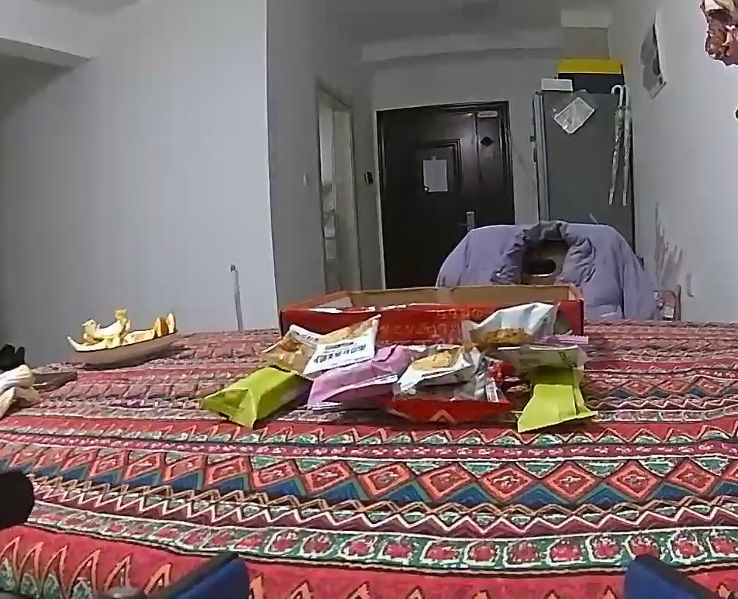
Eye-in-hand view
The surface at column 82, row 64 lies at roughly 3.39 m from the camera.
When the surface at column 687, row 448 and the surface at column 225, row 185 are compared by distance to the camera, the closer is the surface at column 687, row 448.
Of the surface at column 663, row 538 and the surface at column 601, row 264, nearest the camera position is the surface at column 663, row 538.
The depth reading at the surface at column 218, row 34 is 3.12 m.
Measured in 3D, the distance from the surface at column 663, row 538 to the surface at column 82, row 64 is 4.21 m.
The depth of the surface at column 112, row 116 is 3.35 m.
